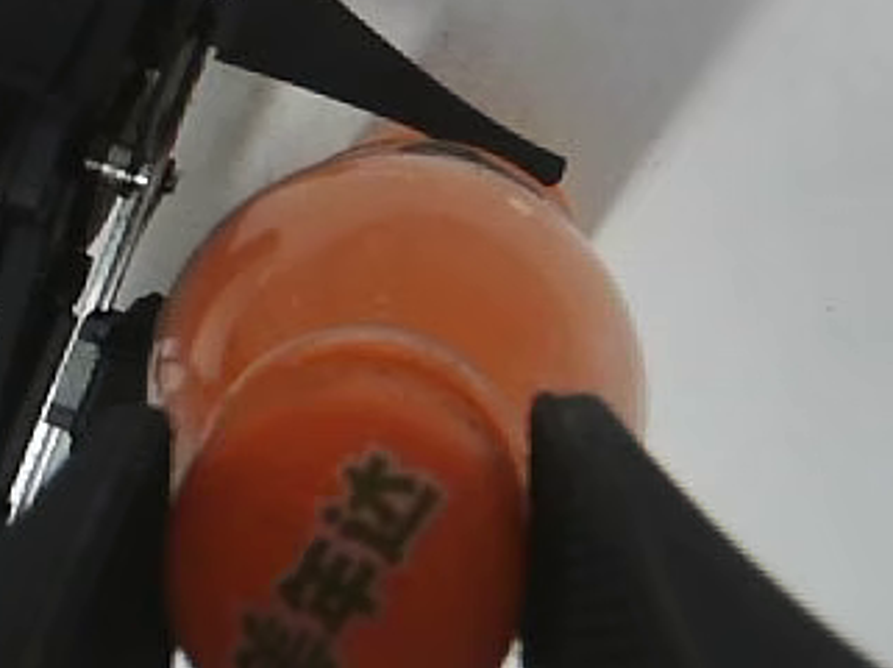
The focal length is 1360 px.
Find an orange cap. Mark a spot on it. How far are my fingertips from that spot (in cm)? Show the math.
Where the fingertips would meet: at (352, 509), depth ~ 12.1 cm
Orange cap: at (349, 507), depth ~ 10.3 cm
Ahead = object depth - fingertip depth = 10.3 - 12.1 = -1.8 cm
Right of the fingertips ~ 0.0 cm
Down from the fingertips ~ -0.4 cm
Distance = sqrt(ahead**2 + right**2 + down**2) = sqrt((-1.8)**2 + 0.0**2 + (-0.4)**2) = 1.8 cm
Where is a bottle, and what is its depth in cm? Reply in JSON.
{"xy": [363, 335], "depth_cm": 11.6}
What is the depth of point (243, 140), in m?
0.347
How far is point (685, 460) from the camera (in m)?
0.342
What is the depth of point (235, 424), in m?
0.107
